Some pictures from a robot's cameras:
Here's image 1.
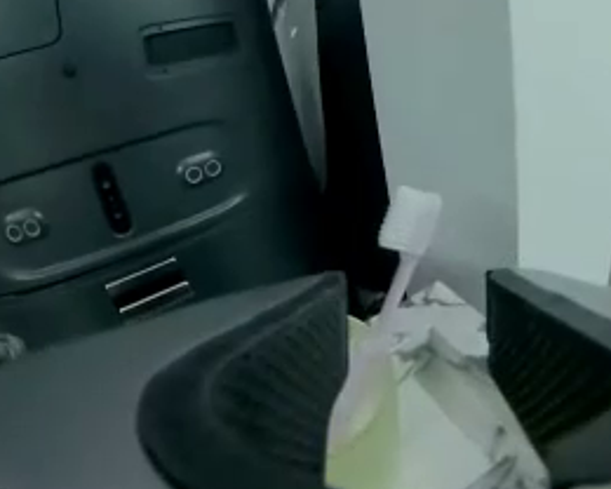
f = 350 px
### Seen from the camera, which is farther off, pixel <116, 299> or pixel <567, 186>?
pixel <116, 299>

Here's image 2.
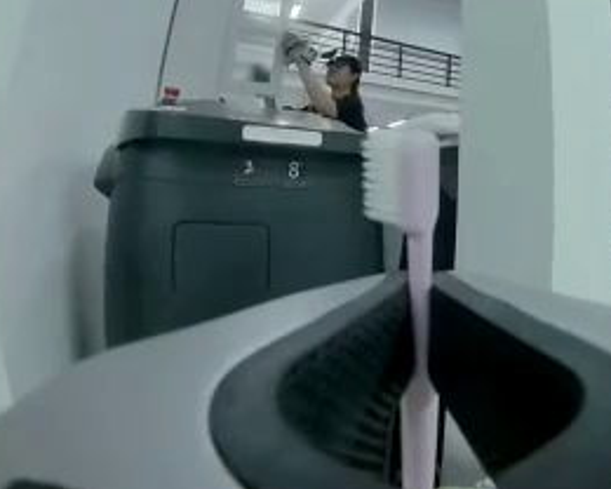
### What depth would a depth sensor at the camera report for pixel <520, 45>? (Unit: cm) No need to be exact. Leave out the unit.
42

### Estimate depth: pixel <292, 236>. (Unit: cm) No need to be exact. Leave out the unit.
67

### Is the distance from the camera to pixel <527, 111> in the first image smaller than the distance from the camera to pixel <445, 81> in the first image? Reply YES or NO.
YES

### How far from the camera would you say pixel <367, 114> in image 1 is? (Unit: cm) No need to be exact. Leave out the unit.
65

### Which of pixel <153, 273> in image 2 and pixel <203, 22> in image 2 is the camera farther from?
pixel <203, 22> in image 2

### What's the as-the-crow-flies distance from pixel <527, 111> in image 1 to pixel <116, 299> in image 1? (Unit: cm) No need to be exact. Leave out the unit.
54

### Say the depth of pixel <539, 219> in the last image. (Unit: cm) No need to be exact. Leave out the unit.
45

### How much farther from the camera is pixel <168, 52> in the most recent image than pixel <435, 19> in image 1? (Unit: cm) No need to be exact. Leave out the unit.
120

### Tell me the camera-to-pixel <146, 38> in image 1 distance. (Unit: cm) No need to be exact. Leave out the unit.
39

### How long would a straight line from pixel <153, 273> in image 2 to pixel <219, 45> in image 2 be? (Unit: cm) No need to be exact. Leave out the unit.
127

